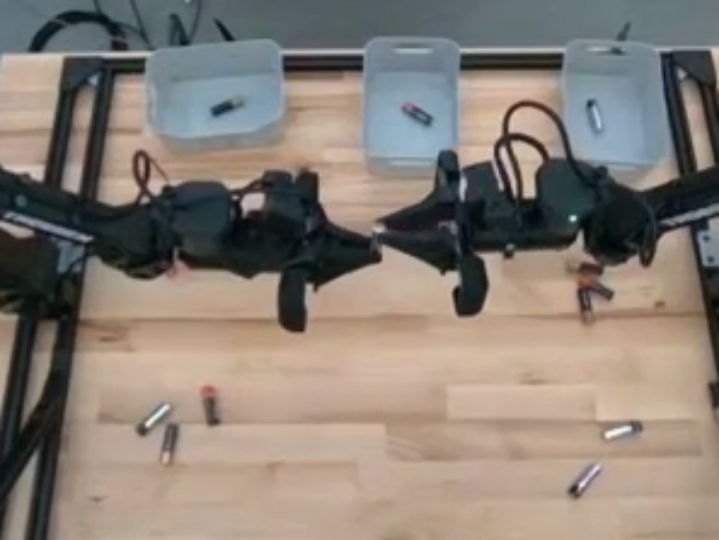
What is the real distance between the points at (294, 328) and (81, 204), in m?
0.245
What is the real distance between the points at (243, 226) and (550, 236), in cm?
32.4
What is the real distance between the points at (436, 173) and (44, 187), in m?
0.415
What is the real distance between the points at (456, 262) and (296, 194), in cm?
17.8
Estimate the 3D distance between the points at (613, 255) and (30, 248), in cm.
65.9
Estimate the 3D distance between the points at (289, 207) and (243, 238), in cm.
7.0
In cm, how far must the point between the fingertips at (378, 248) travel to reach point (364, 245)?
1.7
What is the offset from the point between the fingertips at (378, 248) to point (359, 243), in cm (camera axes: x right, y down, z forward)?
-2.1, -0.5, 0.3
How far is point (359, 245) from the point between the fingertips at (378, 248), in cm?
2.2
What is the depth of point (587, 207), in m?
0.737
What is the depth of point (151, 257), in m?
0.801
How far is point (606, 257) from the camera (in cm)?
80.6
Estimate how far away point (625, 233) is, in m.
0.793
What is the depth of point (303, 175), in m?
0.875
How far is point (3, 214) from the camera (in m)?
0.717
